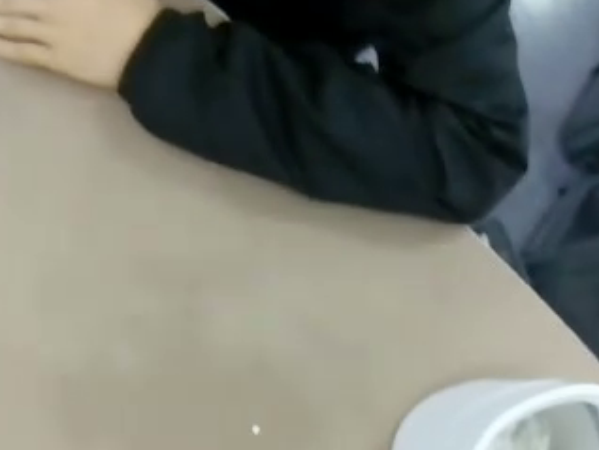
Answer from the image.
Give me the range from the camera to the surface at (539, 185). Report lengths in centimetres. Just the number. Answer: 155.9
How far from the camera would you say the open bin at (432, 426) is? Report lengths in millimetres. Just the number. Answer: 430
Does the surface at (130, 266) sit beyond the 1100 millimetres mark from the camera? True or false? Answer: false
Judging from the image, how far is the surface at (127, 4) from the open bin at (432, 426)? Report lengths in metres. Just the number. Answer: 0.357
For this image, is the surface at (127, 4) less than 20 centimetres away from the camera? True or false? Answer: false
